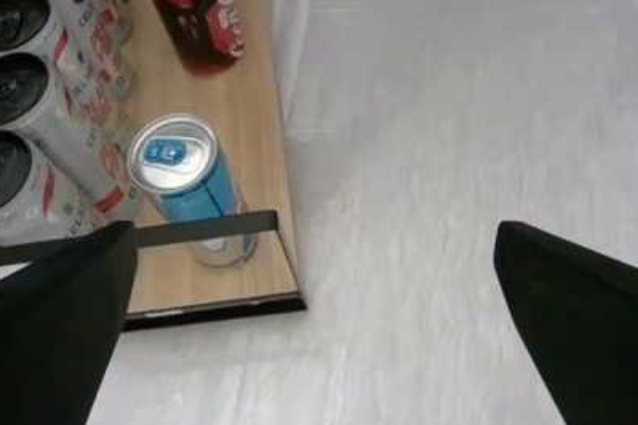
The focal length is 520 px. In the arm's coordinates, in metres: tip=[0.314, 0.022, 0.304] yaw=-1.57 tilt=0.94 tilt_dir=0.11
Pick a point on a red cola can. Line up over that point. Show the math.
Red cola can: at (203, 29)
Going straight down, the gripper lands at: (341, 419)
Offset right in the picture ≈ -0.091 m
Offset up in the picture ≈ 0.284 m
Picture right, in the arm's axes = (cos(yaw), sin(yaw)) = (cos(-1.57), sin(-1.57)) = (0.001, -1.000)
Picture up, in the arm's axes = (-sin(yaw), cos(yaw)) = (1.000, 0.001)
Move = offset right × picture right + offset up × picture up = -0.091 × (0.001, -1.000) + 0.284 × (1.000, 0.001) = (0.284, 0.091) m
Goal = tip + move = (0.314, 0.022) + (0.284, 0.091) = (0.598, 0.113) m
Length of the move = √(0.284² + 0.091²) = 0.298 m
Lined up before moving (within 0.02 m)? 0.298 ≥ 0.02, so no
